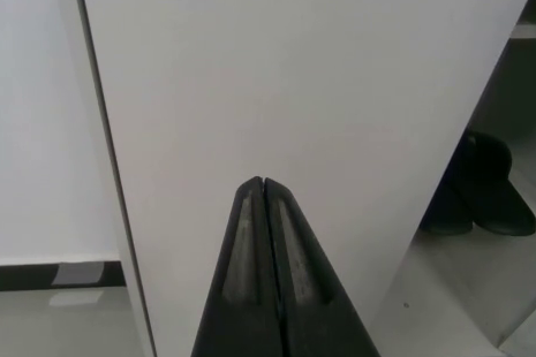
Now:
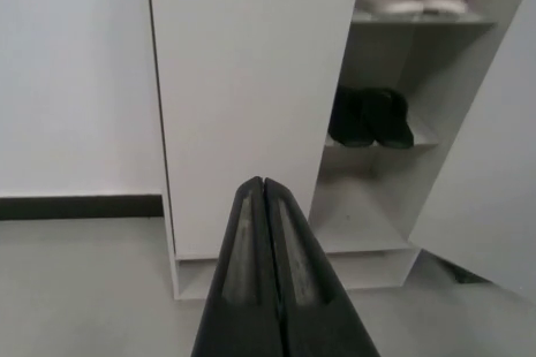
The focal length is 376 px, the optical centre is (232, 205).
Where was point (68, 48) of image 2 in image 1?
[7, 84]
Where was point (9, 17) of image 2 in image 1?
out of view
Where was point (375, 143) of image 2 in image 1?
[474, 227]
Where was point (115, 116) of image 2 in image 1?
[85, 172]
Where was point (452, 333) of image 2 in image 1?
out of view
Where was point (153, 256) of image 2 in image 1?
[143, 353]
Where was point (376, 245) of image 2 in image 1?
[456, 355]
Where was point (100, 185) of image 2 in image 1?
[72, 256]
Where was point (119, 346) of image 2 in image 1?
out of view
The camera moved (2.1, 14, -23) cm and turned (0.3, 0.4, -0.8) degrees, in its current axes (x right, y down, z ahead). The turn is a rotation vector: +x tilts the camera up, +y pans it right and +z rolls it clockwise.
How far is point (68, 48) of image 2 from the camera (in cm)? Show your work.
Same point in image 1: (7, 84)
Lens distortion: small
Corrected for the turn = (7, 84) rotated by (-0.3, -0.4, 0.8) degrees = (6, 83)
Disparity in x = 6 − 68 = -62 px
Pixels from centre = 6 − 232 = -226 px
Depth = (focal length × move right − pixels from centre × move ahead) ÷ disparity = (376 × 2.1 − (-226) × (-23)) ÷ (-62) = (789.6 − 5198) ÷ (-62) = -4408.4 ÷ (-62) = 71.1 cm
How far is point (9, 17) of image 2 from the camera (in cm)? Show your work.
Same point in image 1: out of view, so can't triangulate
Depth by eye ≈ 66.5 cm
